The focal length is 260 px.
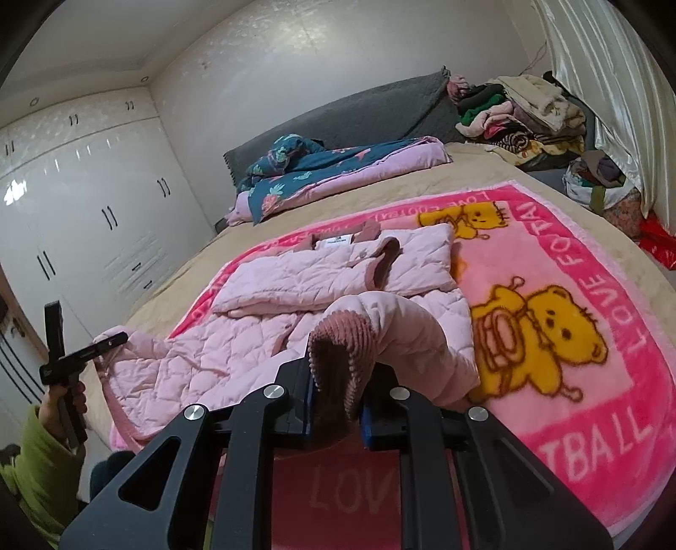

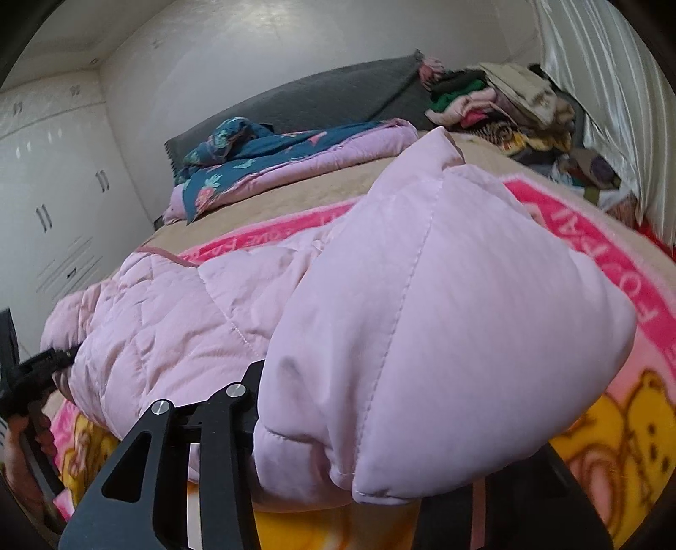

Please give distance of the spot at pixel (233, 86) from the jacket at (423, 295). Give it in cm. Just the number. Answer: 235.8
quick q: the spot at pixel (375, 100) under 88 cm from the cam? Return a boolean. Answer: false
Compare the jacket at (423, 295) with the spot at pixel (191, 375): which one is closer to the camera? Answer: jacket at (423, 295)
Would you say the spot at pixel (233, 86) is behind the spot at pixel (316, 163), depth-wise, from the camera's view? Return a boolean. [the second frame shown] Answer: true
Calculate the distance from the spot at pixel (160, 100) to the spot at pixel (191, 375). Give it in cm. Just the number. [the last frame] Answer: 272.2
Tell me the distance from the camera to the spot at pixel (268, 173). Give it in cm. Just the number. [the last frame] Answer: 106.5
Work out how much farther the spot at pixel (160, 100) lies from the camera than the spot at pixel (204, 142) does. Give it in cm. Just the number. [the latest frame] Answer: 31.0
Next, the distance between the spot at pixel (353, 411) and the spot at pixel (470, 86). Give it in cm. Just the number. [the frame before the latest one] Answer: 219.8
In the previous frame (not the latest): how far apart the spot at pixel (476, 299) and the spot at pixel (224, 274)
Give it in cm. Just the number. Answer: 78.3
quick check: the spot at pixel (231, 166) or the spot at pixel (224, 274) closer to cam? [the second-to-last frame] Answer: spot at pixel (224, 274)
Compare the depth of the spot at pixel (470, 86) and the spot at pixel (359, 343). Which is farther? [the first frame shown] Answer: spot at pixel (470, 86)
